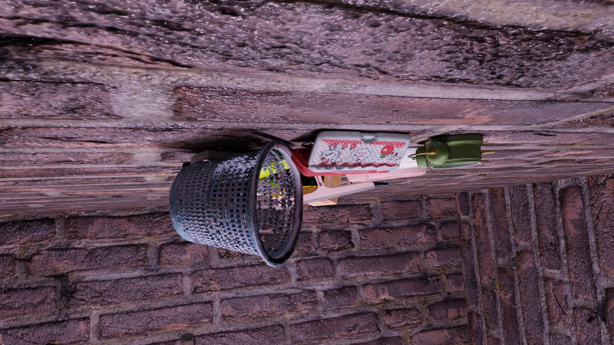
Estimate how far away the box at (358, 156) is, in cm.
81.7
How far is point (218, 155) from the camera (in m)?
0.90
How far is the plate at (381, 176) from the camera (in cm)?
123.5
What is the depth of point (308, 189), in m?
1.11
